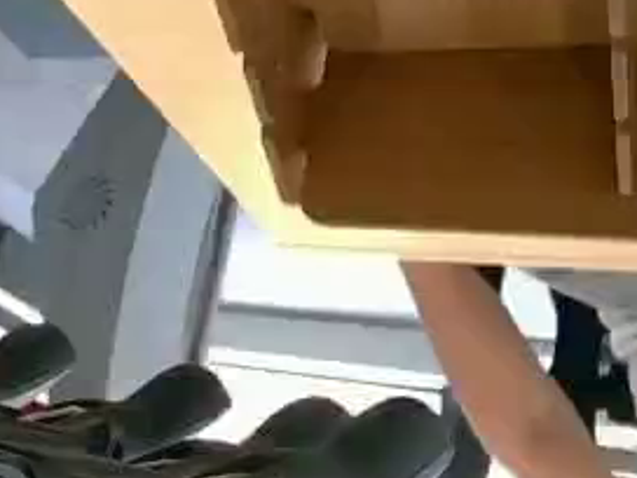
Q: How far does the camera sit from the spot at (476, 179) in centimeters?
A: 30 cm
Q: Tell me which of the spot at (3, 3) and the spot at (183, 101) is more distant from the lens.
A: the spot at (3, 3)
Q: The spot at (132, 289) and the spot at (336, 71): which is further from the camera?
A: the spot at (132, 289)
